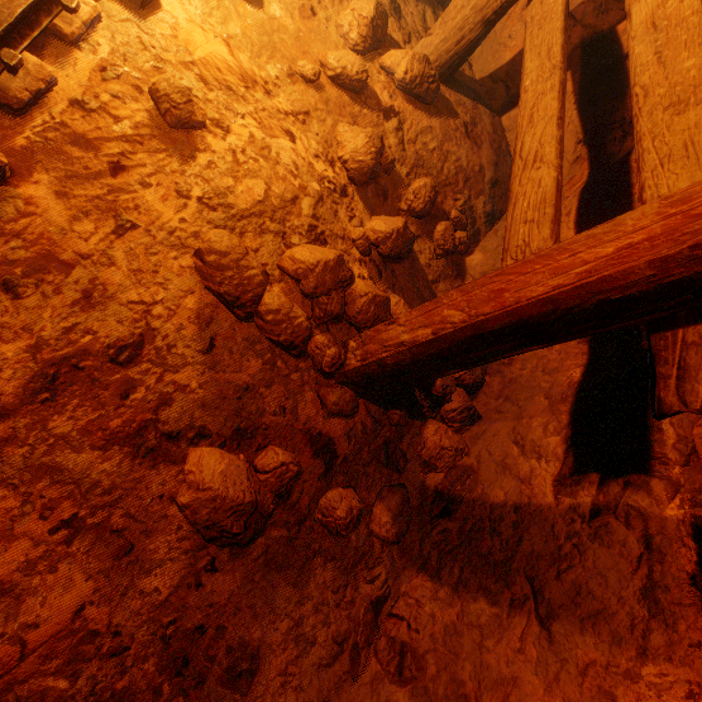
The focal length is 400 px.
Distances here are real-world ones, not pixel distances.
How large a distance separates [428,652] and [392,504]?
1.88 ft

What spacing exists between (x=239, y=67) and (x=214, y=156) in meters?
0.70

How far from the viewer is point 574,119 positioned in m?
2.73

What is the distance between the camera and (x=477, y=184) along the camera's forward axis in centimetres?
301

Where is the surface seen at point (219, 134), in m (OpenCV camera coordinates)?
(-0.61, -1.02, 1.92)

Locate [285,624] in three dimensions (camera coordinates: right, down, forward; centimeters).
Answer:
(-26, 109, 164)

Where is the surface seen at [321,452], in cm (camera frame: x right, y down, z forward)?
(-13, 47, 188)

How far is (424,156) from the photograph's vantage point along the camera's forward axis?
2.83 metres

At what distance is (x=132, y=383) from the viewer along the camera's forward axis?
1506 millimetres

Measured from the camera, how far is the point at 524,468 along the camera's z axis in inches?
72.2

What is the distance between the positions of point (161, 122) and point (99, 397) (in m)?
1.22

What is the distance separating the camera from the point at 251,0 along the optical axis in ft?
7.93

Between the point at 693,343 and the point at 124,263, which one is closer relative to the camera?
the point at 693,343

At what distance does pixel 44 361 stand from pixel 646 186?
2.07 meters

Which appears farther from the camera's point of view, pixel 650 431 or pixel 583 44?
pixel 583 44

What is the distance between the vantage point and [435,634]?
1596 millimetres

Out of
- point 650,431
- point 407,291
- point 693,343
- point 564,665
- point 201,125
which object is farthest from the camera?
point 407,291

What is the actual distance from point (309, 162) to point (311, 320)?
0.94 meters

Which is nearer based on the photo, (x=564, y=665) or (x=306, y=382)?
(x=564, y=665)

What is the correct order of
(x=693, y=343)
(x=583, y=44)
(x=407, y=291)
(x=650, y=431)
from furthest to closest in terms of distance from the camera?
1. (x=583, y=44)
2. (x=407, y=291)
3. (x=650, y=431)
4. (x=693, y=343)

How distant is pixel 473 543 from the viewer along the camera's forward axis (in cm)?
177

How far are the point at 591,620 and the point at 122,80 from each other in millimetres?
2738

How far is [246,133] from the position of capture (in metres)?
2.03
